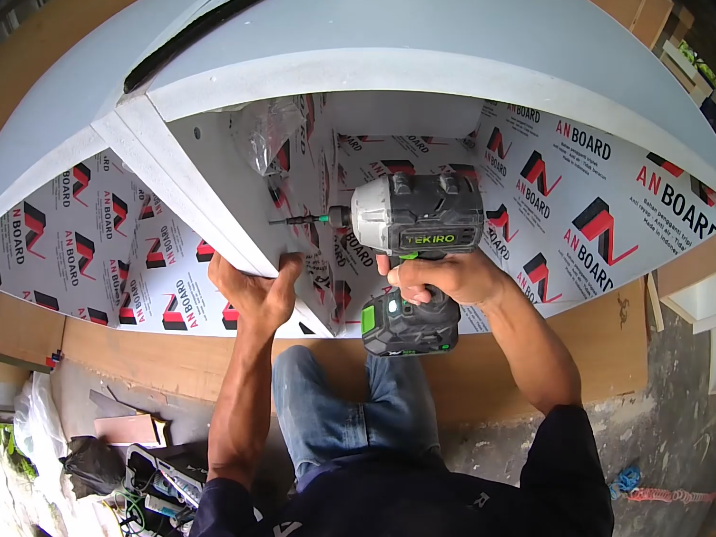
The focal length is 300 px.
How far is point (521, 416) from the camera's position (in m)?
0.75

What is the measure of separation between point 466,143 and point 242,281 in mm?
977

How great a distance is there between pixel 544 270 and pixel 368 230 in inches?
21.62

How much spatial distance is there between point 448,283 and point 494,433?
2.586 feet

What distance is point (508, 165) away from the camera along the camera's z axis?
0.71 m

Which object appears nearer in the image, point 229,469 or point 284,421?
point 229,469

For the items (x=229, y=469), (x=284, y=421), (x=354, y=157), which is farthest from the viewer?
(x=354, y=157)

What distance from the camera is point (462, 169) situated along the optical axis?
0.90 metres

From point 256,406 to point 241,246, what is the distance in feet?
0.74

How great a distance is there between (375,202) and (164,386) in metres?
0.96

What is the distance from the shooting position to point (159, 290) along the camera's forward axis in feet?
2.65

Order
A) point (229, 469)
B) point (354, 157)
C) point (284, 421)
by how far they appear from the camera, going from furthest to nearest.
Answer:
point (354, 157)
point (284, 421)
point (229, 469)

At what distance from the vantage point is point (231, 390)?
0.31 m

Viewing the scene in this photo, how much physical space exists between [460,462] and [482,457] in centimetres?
7.5

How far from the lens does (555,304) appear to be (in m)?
0.53

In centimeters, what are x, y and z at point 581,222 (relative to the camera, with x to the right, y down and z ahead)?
(41.8, -9.1, 42.9)

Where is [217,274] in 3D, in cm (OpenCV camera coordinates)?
(-13.4, 0.4, 25.8)

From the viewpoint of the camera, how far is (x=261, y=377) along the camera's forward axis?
12.72 inches

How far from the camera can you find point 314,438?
52.2 cm

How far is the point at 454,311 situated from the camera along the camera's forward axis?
1.059 ft

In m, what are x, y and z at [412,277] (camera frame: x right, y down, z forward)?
(0.046, 0.007, 0.250)
